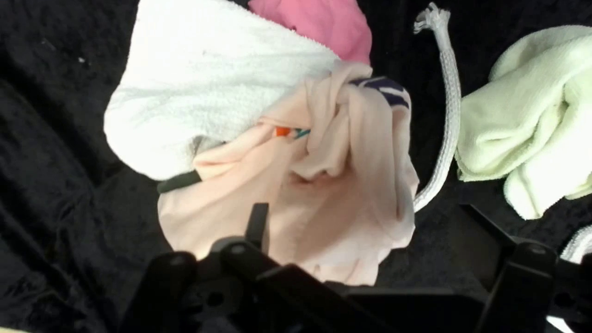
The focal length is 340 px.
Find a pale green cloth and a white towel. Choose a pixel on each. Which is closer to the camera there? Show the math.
Pale green cloth: pixel (525, 140), depth ≈ 29.3 cm
White towel: pixel (218, 61), depth ≈ 26.5 cm
Depths: 26.5 < 29.3
Closer: white towel
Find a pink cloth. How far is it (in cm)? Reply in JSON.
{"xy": [327, 21], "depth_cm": 27.1}
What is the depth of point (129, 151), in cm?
24.8
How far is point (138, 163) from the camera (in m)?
0.255
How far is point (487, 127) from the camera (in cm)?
29.8
